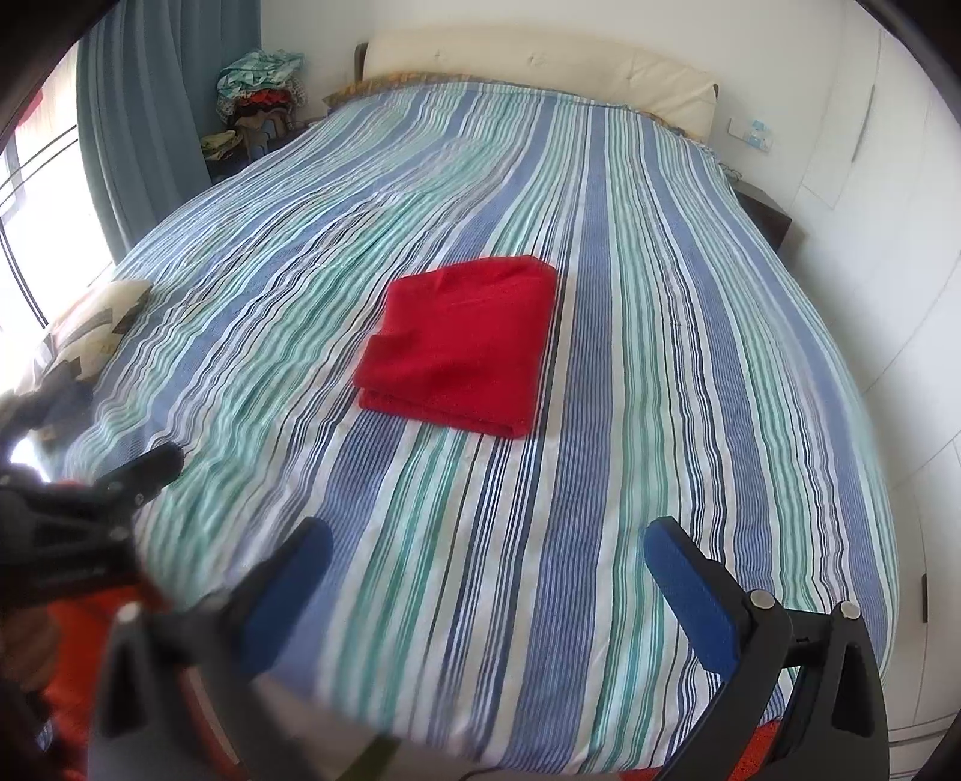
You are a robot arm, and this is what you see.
<question>To end up at the dark nightstand at 762,209, should the red garment at 455,354 be nudged left or right?</question>
<answer>right</answer>
<question>In the image, is the red garment at 455,354 down or up with respect to the dark nightstand at 762,209?</question>
<answer>down</answer>
<question>if the fingers only open to 450 mm, is the red garment at 455,354 too wide for them?</question>
<answer>No</answer>
<question>depth check: moving the red garment at 455,354 to the dark nightstand at 762,209, does it go closer to the camera or farther from it?</question>
<answer>farther</answer>
